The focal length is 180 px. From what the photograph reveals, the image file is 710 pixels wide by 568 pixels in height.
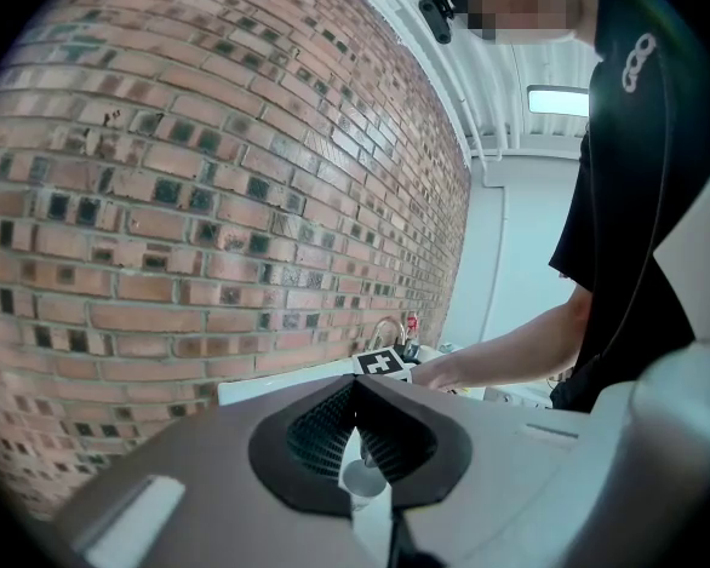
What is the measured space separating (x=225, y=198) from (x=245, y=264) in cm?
14.8

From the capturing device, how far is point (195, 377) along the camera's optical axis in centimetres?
31.7

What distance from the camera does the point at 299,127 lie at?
0.374 meters

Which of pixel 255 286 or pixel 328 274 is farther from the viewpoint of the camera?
pixel 328 274

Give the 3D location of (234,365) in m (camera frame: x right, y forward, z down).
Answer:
(-0.302, 0.387, 0.203)

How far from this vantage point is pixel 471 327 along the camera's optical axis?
1.601 metres

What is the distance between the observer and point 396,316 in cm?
94.2

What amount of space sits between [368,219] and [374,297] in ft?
1.035

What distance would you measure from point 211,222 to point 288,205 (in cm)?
18.1

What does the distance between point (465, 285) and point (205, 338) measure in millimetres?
1995

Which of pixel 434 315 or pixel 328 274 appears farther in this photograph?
pixel 434 315

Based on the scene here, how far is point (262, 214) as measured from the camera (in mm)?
373

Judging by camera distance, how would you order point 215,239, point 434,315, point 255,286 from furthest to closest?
point 434,315, point 255,286, point 215,239

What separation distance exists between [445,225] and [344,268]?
101.5 centimetres

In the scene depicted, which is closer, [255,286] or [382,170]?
[255,286]

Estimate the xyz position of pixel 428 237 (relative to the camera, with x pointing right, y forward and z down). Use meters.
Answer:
(0.439, 1.039, -0.278)

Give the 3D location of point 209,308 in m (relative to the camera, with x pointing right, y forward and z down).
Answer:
(-0.311, 0.328, 0.050)

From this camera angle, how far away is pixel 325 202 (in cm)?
48.6

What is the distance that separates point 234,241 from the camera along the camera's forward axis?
1.125 ft

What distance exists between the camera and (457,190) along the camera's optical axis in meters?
1.343

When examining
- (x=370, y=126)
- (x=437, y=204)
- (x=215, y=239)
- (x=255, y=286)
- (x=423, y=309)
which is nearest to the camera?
(x=215, y=239)

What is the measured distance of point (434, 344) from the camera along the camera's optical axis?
5.568ft
